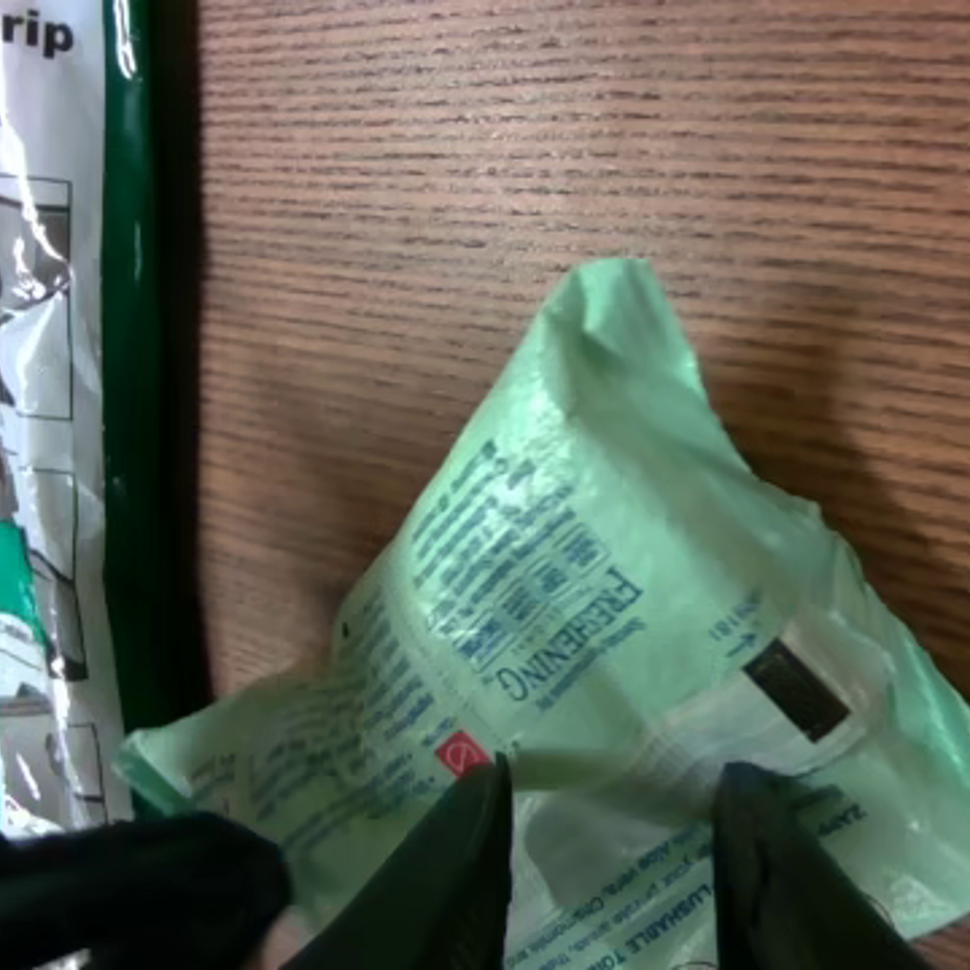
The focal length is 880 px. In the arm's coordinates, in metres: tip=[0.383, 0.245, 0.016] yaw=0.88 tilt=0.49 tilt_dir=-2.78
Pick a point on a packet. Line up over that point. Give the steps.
Packet: at (596, 540)
Going straight down, the gripper lands at: (614, 800)
Gap right in the picture ≈ -0.001 m
Gap up in the picture ≈ 0.030 m
Picture right, in the arm's axes = (cos(yaw), sin(yaw)) = (cos(0.88), sin(0.88)) = (0.637, 0.771)
Picture up, in the arm's axes = (-sin(yaw), cos(yaw)) = (-0.771, 0.637)
Move = gap right × picture right + gap up × picture up = -0.001 × (0.637, 0.771) + 0.030 × (-0.771, 0.637) = (-0.024, 0.018) m
Target = tip + move = (0.383, 0.245) + (-0.024, 0.018) = (0.359, 0.263) m
Length of the move = √((-0.024)² + 0.018²) = 0.030 m
Lined up before moving (within 0.02 m)? 0.030 ≥ 0.02, so no
